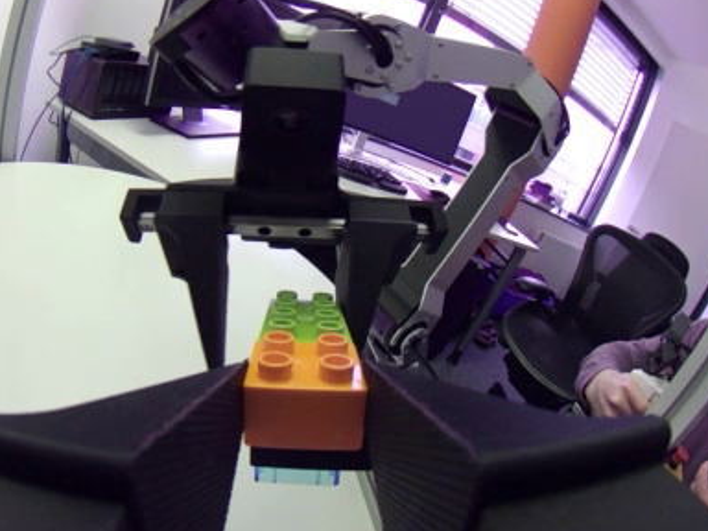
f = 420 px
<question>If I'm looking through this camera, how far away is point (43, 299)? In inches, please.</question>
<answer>16.6</answer>
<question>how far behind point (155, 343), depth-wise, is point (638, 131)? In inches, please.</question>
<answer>100.6</answer>
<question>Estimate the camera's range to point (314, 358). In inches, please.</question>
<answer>4.7</answer>
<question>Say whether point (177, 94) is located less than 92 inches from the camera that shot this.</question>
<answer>Yes</answer>
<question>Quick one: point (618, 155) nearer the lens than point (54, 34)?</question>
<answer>No</answer>
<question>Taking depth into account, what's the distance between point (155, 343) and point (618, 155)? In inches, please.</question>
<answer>154.2</answer>
